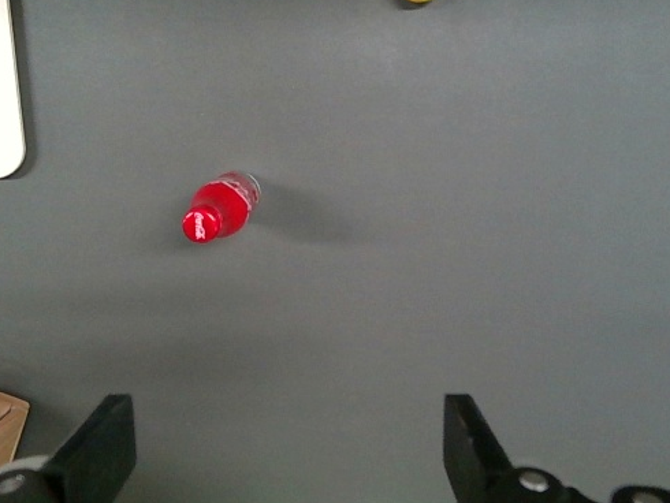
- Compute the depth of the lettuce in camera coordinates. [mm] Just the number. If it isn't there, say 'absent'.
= absent
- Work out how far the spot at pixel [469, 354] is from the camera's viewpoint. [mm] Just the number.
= 642
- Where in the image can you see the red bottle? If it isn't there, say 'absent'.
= [218, 209]
